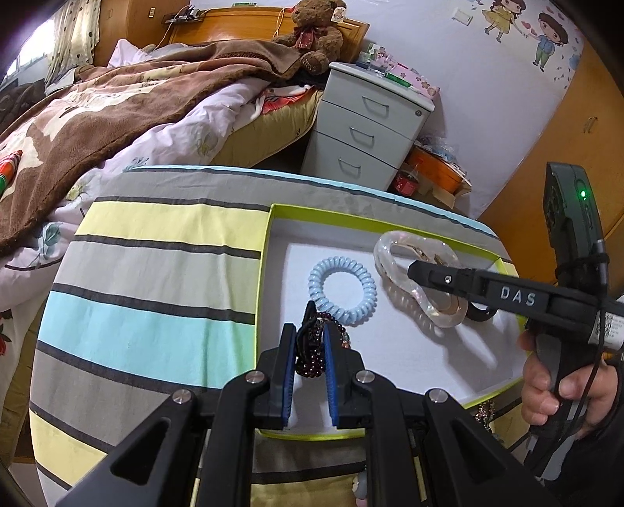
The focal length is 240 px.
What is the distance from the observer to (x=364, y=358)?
0.500ft

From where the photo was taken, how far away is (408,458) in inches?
1.60

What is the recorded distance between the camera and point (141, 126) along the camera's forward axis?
0.34 m

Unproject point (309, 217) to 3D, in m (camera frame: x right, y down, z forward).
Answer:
(0.001, -0.039, 0.181)

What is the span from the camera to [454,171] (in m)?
0.93

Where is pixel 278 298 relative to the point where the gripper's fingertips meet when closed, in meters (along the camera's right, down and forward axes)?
(-0.021, -0.014, 0.032)

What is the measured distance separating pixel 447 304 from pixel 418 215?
14.8 cm

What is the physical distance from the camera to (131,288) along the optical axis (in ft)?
0.45

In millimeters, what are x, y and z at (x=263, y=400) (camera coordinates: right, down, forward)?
(-14, 42, 68)

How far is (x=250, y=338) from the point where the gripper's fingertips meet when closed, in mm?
40

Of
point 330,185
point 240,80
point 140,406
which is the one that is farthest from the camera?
point 240,80

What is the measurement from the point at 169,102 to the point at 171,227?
0.53 metres

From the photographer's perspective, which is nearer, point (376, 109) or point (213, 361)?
point (213, 361)

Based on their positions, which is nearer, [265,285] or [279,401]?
[279,401]

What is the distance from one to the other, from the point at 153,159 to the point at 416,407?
448mm

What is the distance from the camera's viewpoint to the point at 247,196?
0.21 meters

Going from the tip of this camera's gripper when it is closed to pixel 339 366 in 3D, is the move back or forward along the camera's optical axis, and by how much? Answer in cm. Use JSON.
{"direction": "back", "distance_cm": 4.9}

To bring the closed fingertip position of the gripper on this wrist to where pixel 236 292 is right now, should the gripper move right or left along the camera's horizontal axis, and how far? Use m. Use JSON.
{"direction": "left", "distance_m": 0.049}

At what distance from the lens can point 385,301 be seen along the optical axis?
0.603 feet

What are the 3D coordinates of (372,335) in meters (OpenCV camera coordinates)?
(0.046, 0.048, 0.164)

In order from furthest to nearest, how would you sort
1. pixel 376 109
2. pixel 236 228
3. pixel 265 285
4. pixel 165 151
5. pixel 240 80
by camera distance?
pixel 376 109, pixel 240 80, pixel 165 151, pixel 236 228, pixel 265 285

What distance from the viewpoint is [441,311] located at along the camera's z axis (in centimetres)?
15.8

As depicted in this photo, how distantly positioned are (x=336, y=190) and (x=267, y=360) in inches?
8.27

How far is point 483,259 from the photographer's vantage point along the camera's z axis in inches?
9.14

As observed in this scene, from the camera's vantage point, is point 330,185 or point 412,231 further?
point 330,185

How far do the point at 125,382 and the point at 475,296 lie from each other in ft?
0.68

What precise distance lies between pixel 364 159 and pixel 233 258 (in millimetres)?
861
